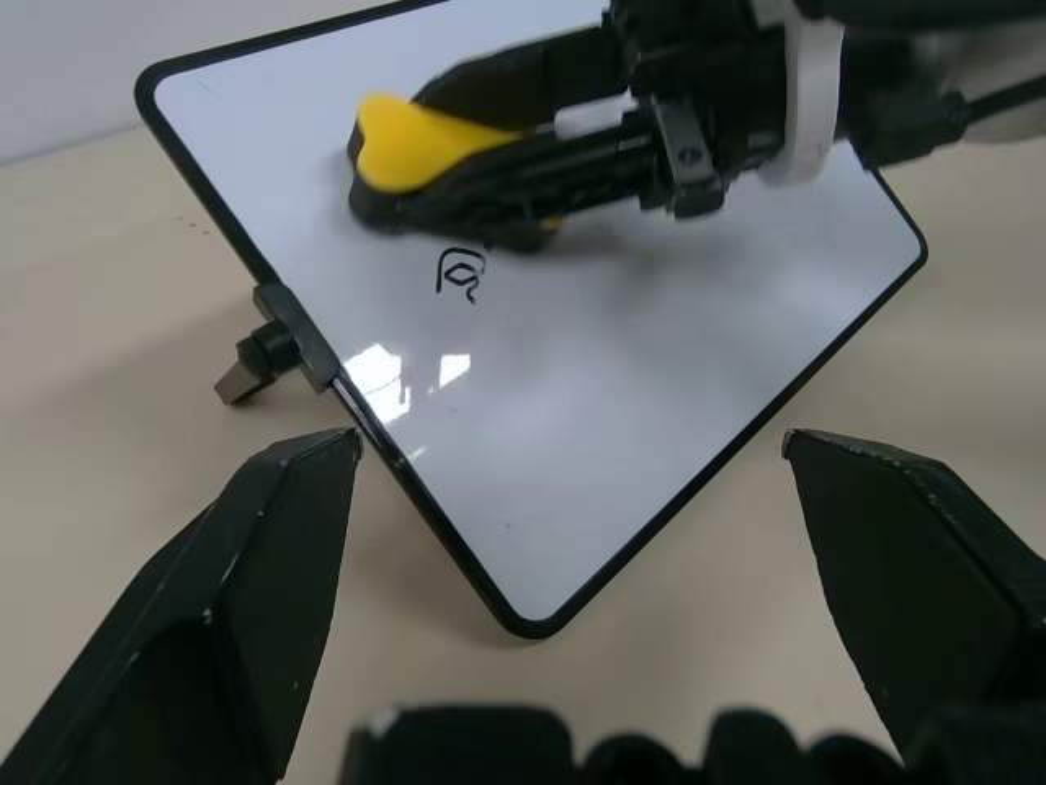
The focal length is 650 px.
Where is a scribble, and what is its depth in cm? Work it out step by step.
Pixel: (463, 273)
Endpoints: (438, 266), (479, 278)
Apparent size = √((479 - 438)² + (278 - 266)²) = 43 px
Physical size ≈ 1.4 cm
Distance from the camera = focal length · physical size / apparent size = 650 · 1.4 / 43 = 21.2 cm
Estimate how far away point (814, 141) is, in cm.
16.7
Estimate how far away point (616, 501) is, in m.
0.208
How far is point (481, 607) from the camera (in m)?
0.202
